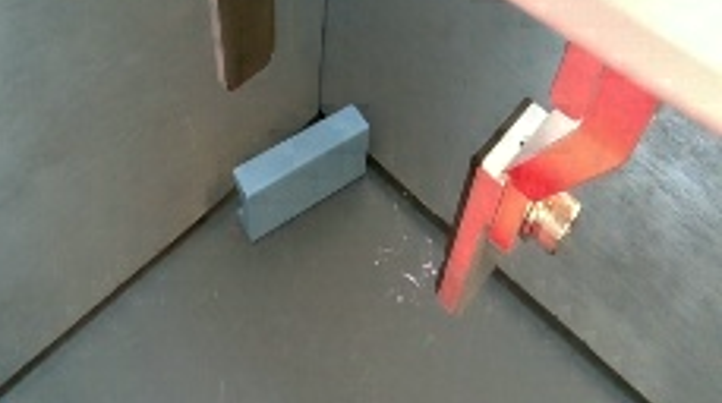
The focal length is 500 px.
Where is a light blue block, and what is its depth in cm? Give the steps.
Position in the image: (282, 184)
Opposite edges: (242, 206), (368, 134)
Size in pixels = sqrt((368 - 242)^2 + (206 - 134)^2) = 145 px
Physical size: about 10.1 cm
Depth = focal length * physical size / size in pixels = 500 * 10.1 / 145 = 34.8 cm
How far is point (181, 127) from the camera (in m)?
0.348
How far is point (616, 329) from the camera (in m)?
0.299
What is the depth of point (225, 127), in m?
0.365
